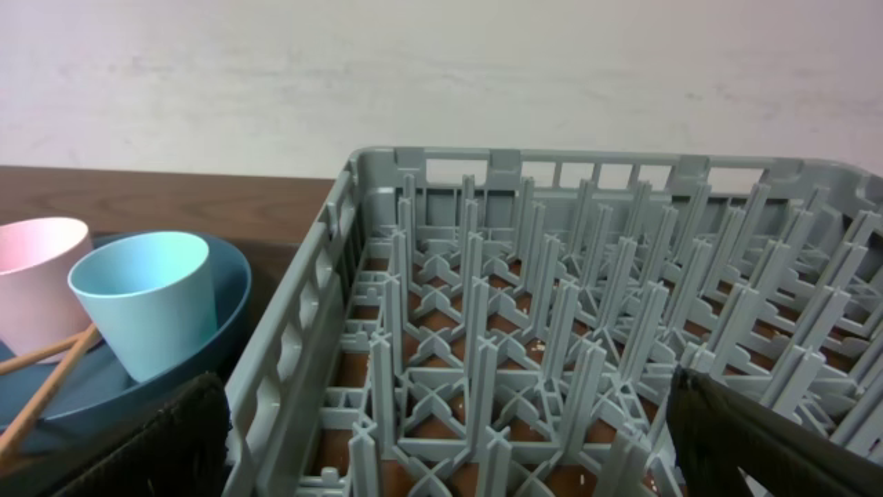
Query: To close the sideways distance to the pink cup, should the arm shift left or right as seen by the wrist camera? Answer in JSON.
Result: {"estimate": "left"}
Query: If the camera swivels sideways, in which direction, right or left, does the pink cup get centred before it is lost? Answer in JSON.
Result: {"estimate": "left"}
